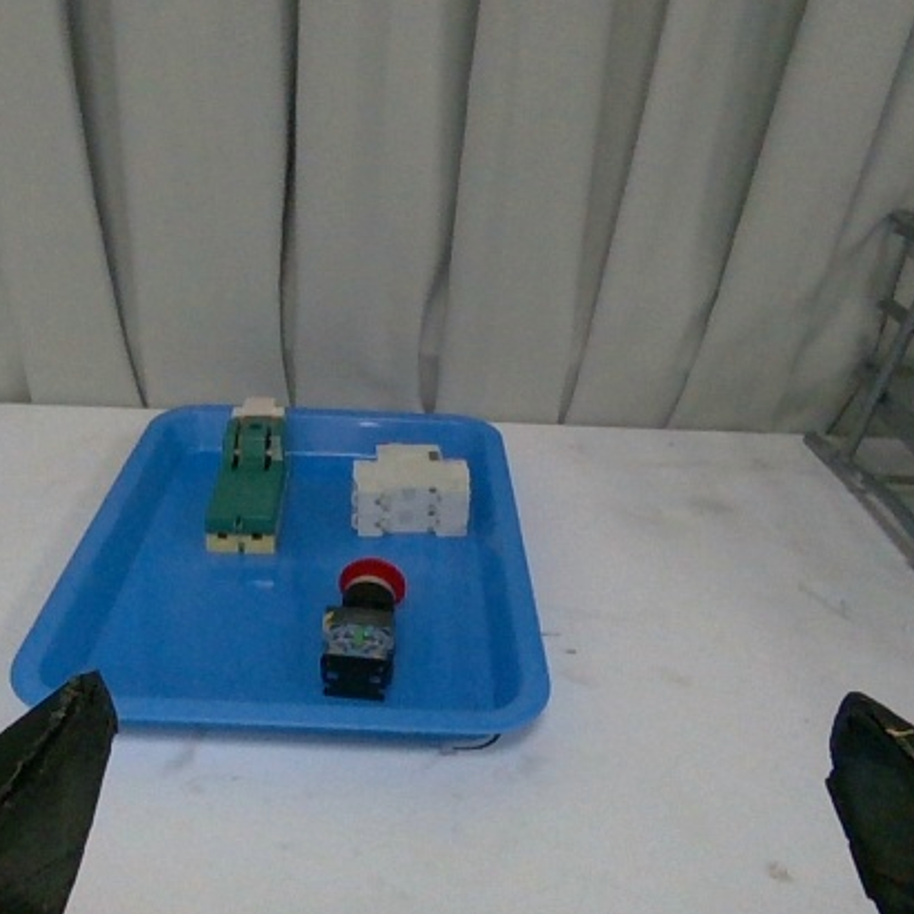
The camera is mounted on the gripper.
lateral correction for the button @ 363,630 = left
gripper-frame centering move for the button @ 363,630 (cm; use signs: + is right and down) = [-1.6, 21.8]
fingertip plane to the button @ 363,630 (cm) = 28.5
